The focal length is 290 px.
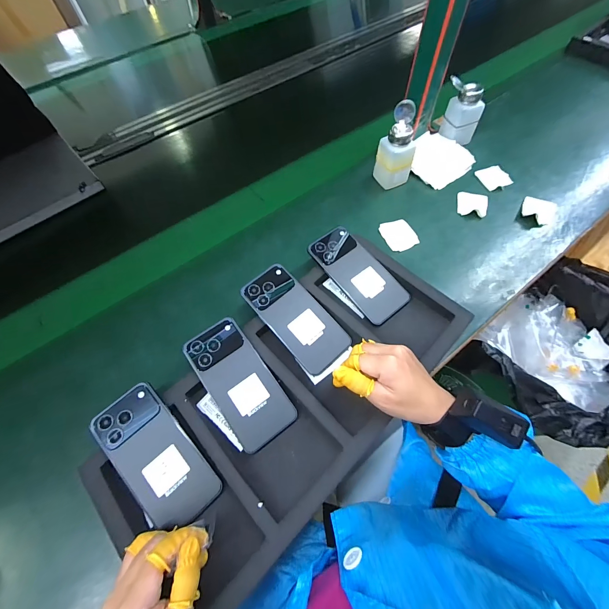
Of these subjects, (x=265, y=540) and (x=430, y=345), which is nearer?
(x=265, y=540)

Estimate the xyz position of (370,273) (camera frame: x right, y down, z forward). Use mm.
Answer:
(100, -47, 438)

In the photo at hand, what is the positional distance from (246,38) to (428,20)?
1986mm

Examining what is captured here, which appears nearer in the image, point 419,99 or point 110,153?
point 419,99

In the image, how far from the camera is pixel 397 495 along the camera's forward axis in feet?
1.44

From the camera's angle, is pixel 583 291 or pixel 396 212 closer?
pixel 396 212

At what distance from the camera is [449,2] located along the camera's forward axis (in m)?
0.42

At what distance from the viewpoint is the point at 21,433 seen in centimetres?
37.9

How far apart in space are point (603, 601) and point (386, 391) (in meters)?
0.18

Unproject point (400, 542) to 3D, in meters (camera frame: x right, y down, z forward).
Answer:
(0.085, 0.212, 0.258)

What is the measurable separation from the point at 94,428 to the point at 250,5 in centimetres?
221.9

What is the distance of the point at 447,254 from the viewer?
491 mm

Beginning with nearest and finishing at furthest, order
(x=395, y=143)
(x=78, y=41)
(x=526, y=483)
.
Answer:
1. (x=526, y=483)
2. (x=395, y=143)
3. (x=78, y=41)

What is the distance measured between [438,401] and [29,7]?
2.43 metres

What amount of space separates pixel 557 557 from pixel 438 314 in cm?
27.6

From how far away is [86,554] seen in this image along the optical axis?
33.8 centimetres

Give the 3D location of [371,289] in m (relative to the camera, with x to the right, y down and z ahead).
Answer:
(0.100, -0.022, 0.430)

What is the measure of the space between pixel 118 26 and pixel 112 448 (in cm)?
250.3

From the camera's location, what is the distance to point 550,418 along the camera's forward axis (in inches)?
18.62

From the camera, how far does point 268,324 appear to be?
1.313 ft

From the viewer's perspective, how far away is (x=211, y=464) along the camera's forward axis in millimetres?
332

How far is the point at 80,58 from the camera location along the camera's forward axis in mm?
1806

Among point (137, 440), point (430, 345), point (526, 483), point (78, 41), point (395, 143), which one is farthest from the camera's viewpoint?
point (78, 41)
